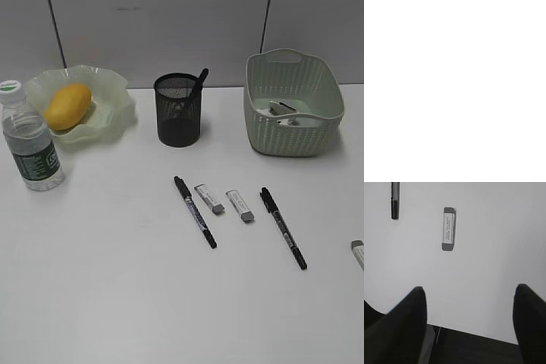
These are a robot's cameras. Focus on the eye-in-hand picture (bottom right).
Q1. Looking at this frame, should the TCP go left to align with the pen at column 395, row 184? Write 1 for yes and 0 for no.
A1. 1

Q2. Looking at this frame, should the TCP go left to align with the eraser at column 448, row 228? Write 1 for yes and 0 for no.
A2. 1

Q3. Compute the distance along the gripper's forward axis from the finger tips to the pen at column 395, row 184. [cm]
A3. 25.5 cm

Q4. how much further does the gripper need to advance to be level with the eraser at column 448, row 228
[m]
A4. 0.227 m

